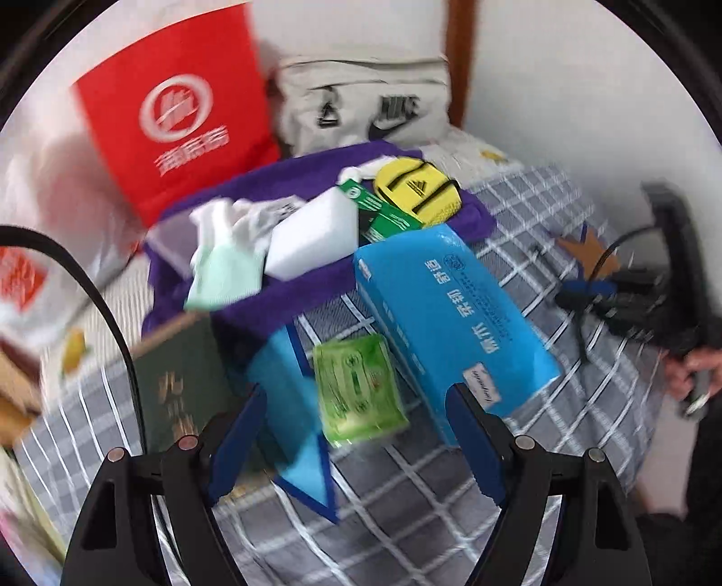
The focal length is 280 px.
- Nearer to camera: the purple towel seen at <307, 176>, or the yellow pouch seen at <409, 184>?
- the yellow pouch
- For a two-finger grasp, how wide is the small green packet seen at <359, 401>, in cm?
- 5.3 centimetres
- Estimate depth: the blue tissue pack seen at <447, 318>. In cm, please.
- 16.7 centimetres
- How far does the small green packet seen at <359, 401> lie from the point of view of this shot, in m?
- 0.173 metres
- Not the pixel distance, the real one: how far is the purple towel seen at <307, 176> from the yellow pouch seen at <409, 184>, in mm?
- 139 millimetres
